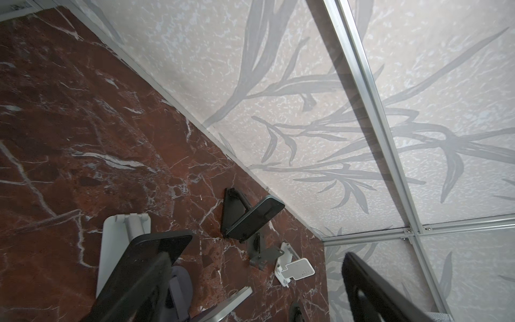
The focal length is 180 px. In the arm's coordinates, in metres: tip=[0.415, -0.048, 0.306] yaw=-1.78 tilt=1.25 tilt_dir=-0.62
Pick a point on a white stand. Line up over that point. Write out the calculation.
White stand: pixel (124, 227)
Going straight down, the gripper lands at: (111, 279)
Offset right in the image ≈ 0.013 m
Offset up in the image ≈ 0.068 m
Image right, in the arm's axes = (cos(yaw), sin(yaw)) = (cos(-1.78), sin(-1.78)) = (-0.208, -0.978)
Image up, in the arm's axes = (-sin(yaw), cos(yaw)) = (0.978, -0.208)
Move = offset right · image right + offset up · image up = 0.013 · (-0.208, -0.978) + 0.068 · (0.978, -0.208) = (0.064, -0.027) m
Goal = tip + move = (0.415, -0.048) + (0.064, -0.027) = (0.479, -0.075) m
Distance to move = √(0.064² + (-0.027)²) = 0.069 m
Lined up before moving (within 0.02 m)? 0.069 ≥ 0.02, so no
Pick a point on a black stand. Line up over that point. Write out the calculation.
Black stand: pixel (244, 219)
Going straight down, the gripper lands at: (111, 279)
Offset right in the image ≈ 0.216 m
Offset up in the image ≈ 0.113 m
Image right, in the arm's axes = (cos(yaw), sin(yaw)) = (cos(-1.78), sin(-1.78)) = (-0.208, -0.978)
Image up, in the arm's axes = (-sin(yaw), cos(yaw)) = (0.978, -0.208)
Move = offset right · image right + offset up · image up = 0.216 · (-0.208, -0.978) + 0.113 · (0.978, -0.208) = (0.066, -0.235) m
Goal = tip + move = (0.415, -0.048) + (0.066, -0.235) = (0.481, -0.283) m
Distance to move = √(0.066² + (-0.235)²) = 0.244 m
Lined up before moving (within 0.02 m)? 0.244 ≥ 0.02, so no
